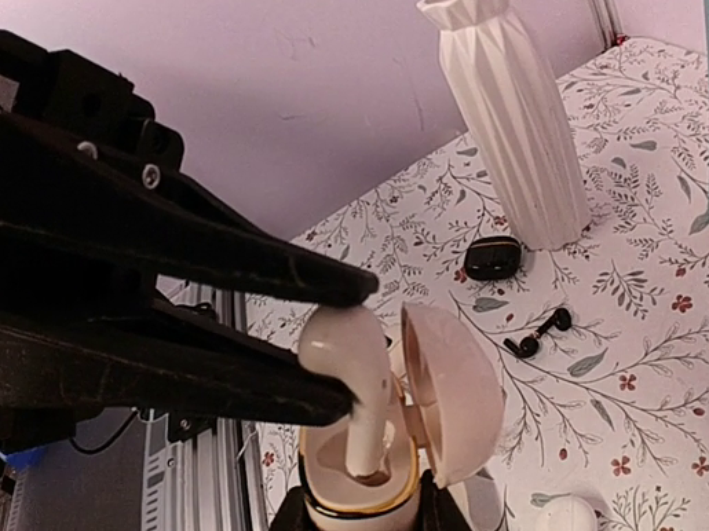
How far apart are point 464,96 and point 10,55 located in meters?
0.30

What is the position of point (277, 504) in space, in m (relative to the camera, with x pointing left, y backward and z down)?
(0.066, -0.363, 0.204)

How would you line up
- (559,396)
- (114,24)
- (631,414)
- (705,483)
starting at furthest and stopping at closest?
(114,24) > (559,396) > (631,414) > (705,483)

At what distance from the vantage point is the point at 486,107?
0.32 meters

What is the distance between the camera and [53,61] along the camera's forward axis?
9.3 cm

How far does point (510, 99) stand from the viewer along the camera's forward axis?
30.7 cm

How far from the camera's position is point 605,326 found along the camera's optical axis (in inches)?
12.81

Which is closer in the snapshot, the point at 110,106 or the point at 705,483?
the point at 110,106

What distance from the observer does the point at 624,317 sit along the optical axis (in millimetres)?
321

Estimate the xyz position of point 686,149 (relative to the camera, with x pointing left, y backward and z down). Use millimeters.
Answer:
(-340, -389, -119)

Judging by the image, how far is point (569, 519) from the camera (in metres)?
0.23

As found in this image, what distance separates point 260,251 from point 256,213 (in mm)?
637

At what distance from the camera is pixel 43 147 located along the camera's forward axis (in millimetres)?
66

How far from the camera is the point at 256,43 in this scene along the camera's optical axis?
55.2cm

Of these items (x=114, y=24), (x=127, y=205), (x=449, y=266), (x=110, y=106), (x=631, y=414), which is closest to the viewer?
(x=127, y=205)

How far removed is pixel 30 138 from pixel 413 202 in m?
0.52

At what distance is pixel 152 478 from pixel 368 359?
50.1 centimetres

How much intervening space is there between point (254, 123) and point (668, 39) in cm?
61.2

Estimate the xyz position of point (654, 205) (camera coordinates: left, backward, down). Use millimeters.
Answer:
(-276, -370, -55)

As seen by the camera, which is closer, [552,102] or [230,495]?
[552,102]

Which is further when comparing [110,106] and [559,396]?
[559,396]

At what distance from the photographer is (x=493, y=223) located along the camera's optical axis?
46.7 centimetres

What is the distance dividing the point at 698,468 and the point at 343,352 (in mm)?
285
